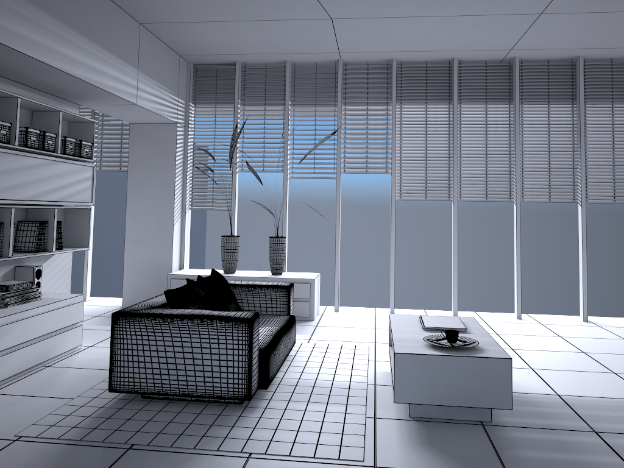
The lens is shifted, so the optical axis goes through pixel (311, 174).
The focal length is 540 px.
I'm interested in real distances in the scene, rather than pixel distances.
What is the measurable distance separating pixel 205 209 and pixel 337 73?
238 cm

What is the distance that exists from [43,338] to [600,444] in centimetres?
371

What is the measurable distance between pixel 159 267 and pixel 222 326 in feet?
11.3

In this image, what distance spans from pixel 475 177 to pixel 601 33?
2017 mm

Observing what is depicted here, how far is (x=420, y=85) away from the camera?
6.56m

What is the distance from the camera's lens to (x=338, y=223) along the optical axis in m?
6.45

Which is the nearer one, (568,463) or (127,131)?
(568,463)

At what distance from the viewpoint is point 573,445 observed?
2.78 metres

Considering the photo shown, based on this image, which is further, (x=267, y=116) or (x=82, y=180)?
(x=267, y=116)

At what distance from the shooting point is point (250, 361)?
3.16 m

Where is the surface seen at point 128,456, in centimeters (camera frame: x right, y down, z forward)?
(-88, 135, 257)

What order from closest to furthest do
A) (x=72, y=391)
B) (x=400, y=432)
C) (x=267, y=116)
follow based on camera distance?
(x=400, y=432) < (x=72, y=391) < (x=267, y=116)

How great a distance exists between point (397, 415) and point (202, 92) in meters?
4.86

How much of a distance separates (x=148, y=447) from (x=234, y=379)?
62 centimetres

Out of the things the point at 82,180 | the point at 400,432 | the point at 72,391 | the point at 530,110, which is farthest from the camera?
the point at 530,110

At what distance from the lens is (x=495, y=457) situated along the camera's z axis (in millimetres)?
2625

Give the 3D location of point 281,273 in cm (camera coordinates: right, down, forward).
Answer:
(-35, 115, 617)

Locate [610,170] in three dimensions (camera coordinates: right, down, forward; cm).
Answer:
(347, -5, 625)

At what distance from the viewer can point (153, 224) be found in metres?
6.44

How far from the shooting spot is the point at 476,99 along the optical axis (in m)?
6.51

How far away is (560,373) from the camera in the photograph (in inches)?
159

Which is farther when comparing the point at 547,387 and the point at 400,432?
the point at 547,387

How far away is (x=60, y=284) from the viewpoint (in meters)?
5.16
